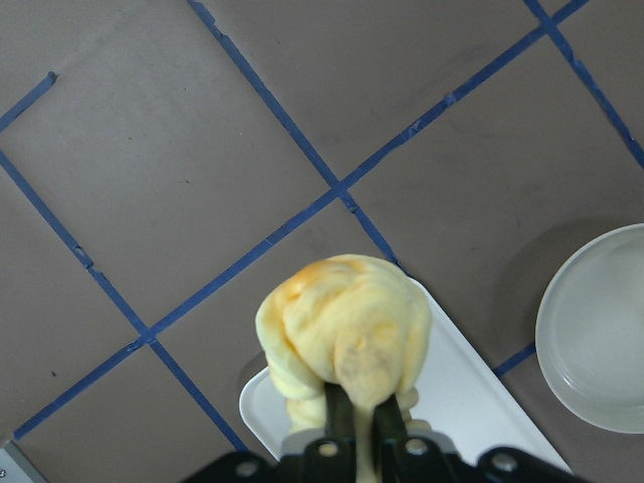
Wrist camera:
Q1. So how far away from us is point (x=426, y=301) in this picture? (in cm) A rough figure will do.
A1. That's 18 cm.

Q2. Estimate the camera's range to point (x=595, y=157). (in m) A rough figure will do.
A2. It's 0.43 m away.

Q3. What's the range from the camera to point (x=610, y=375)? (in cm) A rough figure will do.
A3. The camera is 45 cm from point (x=610, y=375).

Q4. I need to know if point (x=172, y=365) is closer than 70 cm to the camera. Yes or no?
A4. yes

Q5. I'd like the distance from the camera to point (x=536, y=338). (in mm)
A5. Point (x=536, y=338) sits about 434 mm away.

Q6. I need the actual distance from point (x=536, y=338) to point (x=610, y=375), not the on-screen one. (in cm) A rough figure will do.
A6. Roughly 9 cm in a straight line.

